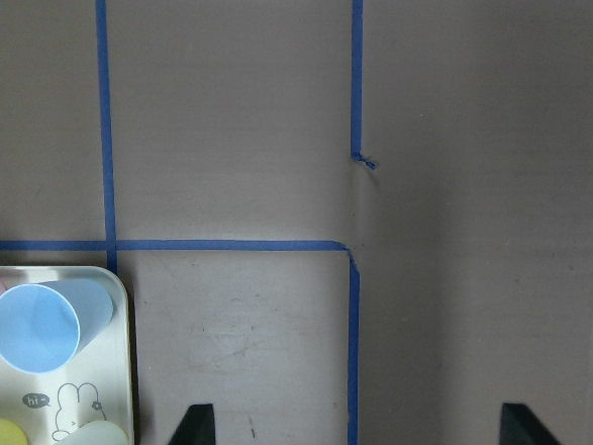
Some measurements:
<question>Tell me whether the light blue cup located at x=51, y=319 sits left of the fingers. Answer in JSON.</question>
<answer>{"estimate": true}</answer>
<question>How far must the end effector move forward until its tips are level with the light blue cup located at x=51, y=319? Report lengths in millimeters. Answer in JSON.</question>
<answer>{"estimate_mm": 286}</answer>
